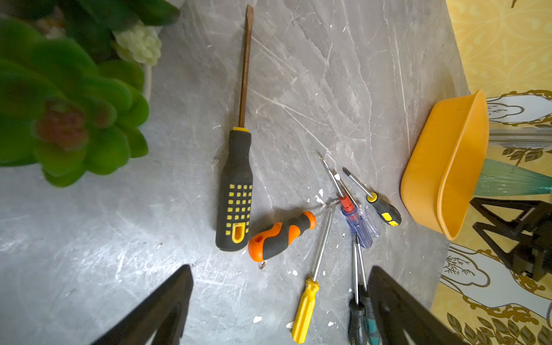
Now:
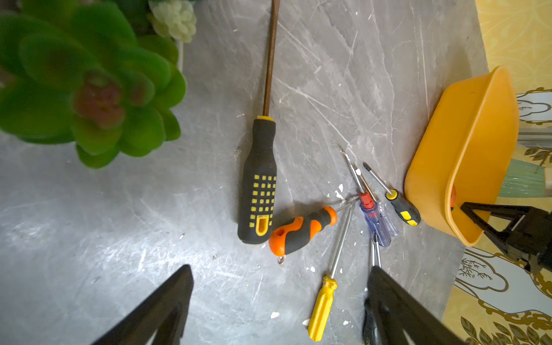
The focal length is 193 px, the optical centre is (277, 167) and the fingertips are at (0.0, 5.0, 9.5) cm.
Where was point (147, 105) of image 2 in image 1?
[111, 126]
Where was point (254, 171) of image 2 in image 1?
[229, 181]
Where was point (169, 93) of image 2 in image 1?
[134, 114]
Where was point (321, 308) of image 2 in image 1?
[304, 311]
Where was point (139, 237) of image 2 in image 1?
[115, 249]
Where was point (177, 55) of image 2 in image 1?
[144, 77]
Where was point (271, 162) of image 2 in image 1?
[246, 171]
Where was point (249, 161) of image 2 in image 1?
[224, 171]
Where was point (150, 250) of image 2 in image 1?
[127, 261]
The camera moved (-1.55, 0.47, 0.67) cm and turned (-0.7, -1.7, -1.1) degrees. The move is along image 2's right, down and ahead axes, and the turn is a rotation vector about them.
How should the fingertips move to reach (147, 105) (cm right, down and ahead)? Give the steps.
Match in image 1: (111, 126)
Lens distortion: small
With the camera's turn undone = (111, 126) rotated by (0.7, 1.7, 1.1) degrees = (121, 122)
Disparity in x = 121 − 147 = -26 px
Pixels from centre = 121 − 277 = -156 px
Depth = (focal length × move right − pixels from centre × move ahead) / disparity = (193 × (-1.55) − (-156) × 0.67) / (-26) = (-299.15 − (-104.52)) / (-26) = -194.63 / (-26) = 7.5 cm
Right of the camera = (x − centre x) × depth / focal length = (147 − 277) × 7.5 / 193 = -5.1 cm
Down from the camera = (y − centre y) × depth / focal length = (105 − 167) × 7.5 / 193 = -2.4 cm
From the fingertips = (right, down, depth) − fingertips = (-5.1, -2.4, 7.5) − (0.0, 5.0, 9.5) = (-5.1, -7.4, -2.0) cm
Is that point where the fingertips would close? no
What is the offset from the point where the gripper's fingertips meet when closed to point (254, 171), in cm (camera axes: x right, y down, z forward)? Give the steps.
Match in image 1: (229, 181)
Lens distortion: small
With the camera's turn undone = (229, 181) rotated by (0.7, 1.7, 1.1) degrees = (235, 178)
Disparity in x = 235 − 254 = -19 px
Pixels from centre = 235 − 277 = -42 px
Depth = (focal length × move right − pixels from centre × move ahead) / disparity = (193 × (-1.55) − (-42) × 0.67) / (-19) = (-299.15 − (-28.14)) / (-19) = -271.01 / (-19) = 14.3 cm
Right of the camera = (x − centre x) × depth / focal length = (254 − 277) × 14.3 / 193 = -1.7 cm
Down from the camera = (y − centre y) × depth / focal length = (171 − 167) × 14.3 / 193 = 0.3 cm
From the fingertips = (right, down, depth) − fingertips = (-1.7, 0.3, 14.3) − (0.0, 5.0, 9.5) = (-1.7, -4.7, 4.8) cm
Is that point where the fingertips would close? no
